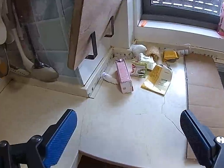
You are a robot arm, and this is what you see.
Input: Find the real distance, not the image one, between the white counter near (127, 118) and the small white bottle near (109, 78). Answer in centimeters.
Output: Straight line: 17.6 cm.
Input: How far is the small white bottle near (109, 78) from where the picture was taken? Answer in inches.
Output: 19.6 in or so.
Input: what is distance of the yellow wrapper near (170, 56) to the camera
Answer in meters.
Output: Its depth is about 0.577 m.
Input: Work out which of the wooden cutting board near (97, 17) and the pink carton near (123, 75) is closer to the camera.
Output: The closer one is the wooden cutting board.
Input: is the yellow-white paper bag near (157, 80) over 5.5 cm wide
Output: yes
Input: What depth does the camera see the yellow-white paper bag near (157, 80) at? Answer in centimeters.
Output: Approximately 50.1 cm.
